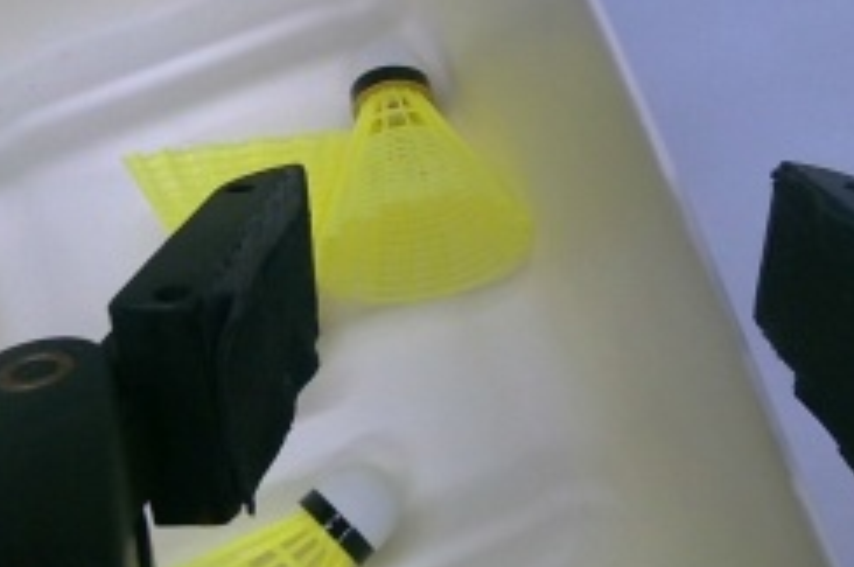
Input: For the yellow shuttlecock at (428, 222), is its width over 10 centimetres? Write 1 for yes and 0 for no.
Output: 0
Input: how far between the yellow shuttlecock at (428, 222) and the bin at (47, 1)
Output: They're about 16.0 centimetres apart.
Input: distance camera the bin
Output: I'd estimate 26.2 centimetres.
